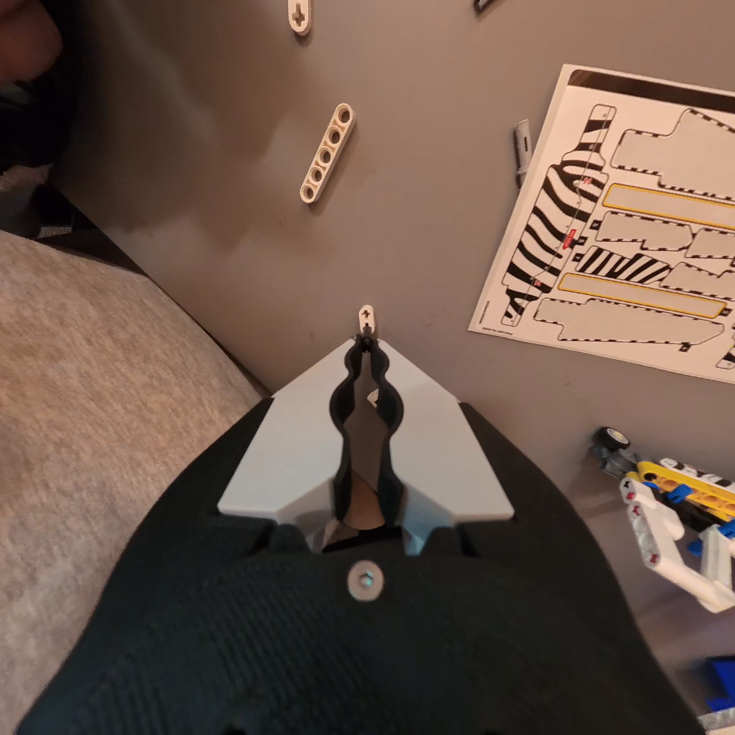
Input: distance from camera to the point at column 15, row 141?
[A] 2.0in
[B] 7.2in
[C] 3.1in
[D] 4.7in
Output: D
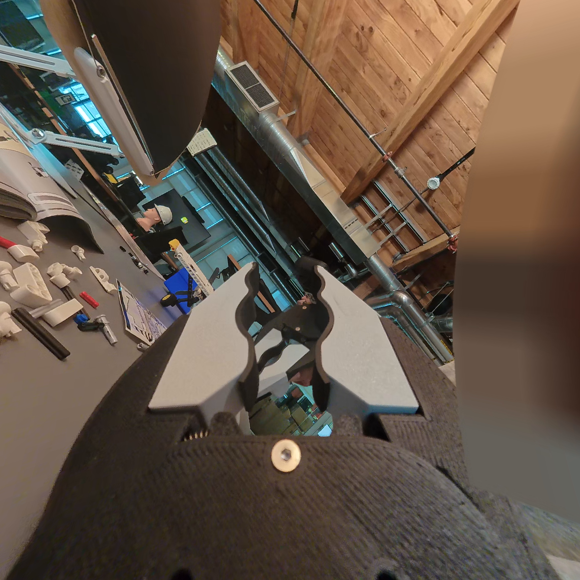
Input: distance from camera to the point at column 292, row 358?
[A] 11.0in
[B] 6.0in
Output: A
